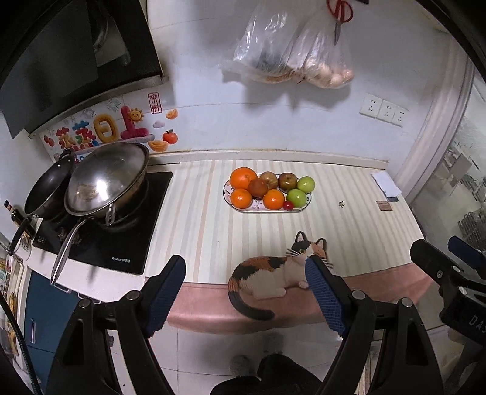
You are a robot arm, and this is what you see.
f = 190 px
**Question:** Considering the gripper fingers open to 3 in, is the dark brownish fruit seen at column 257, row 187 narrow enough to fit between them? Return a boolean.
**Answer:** true

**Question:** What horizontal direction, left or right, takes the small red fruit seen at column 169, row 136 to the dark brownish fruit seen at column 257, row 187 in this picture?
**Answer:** right

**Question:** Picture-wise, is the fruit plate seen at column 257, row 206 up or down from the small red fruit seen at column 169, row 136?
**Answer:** down

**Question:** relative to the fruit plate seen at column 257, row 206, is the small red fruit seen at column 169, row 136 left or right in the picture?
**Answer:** left

